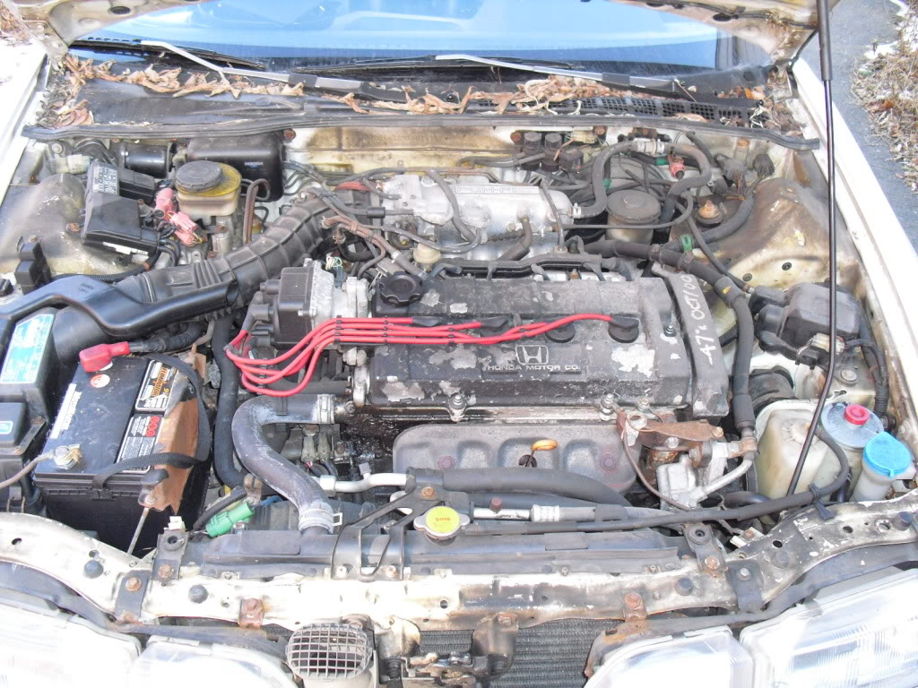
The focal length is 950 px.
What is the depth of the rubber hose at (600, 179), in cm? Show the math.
Edge pixels: (620, 141), (581, 219)
Physical size ≈ 12.9 cm
Apparent size = √((620 - 581)² + (219 - 141)²) = 87 px
Distance from the camera = focal length · physical size / apparent size = 950 · 12.9 / 87 = 140.9 cm
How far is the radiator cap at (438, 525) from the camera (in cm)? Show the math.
Edge pixels: (413, 522), (469, 522)
Physical size ≈ 6.1 cm
Apparent size = 469 - 413 = 56 px
Distance from the camera = focal length · physical size / apparent size = 950 · 6.1 / 56 = 103.5 cm
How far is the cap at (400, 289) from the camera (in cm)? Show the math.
Edge pixels: (377, 288), (423, 288)
Physical size ≈ 6.3 cm
Apparent size = 423 - 377 = 46 px
Distance from the camera = focal length · physical size / apparent size = 950 · 6.3 / 46 = 130.1 cm
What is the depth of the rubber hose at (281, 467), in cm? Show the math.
Edge pixels: (303, 394), (303, 531)
Physical size ≈ 16.3 cm
Apparent size = 531 - 394 = 137 px
Distance from the camera = focal length · physical size / apparent size = 950 · 16.3 / 137 = 113.0 cm
